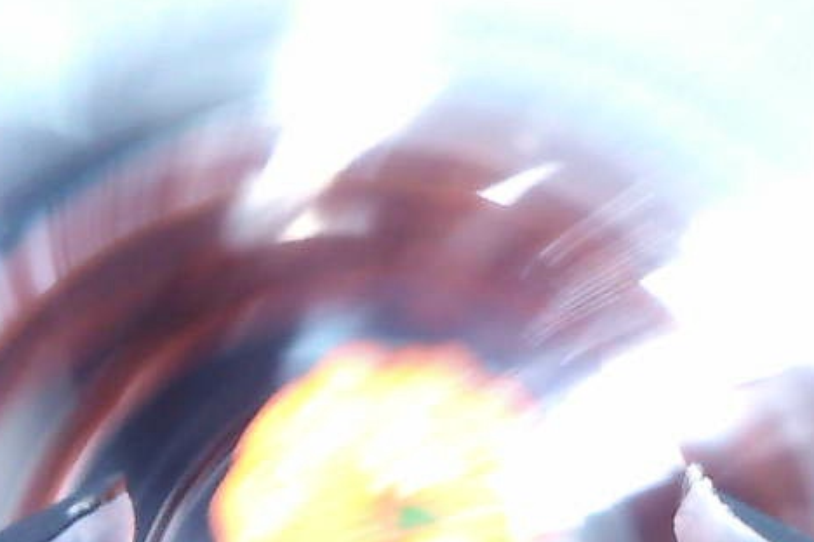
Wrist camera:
What's the distance from the claw tips to the orange pumpkin? A rough figure will do.
roughly 47 millimeters

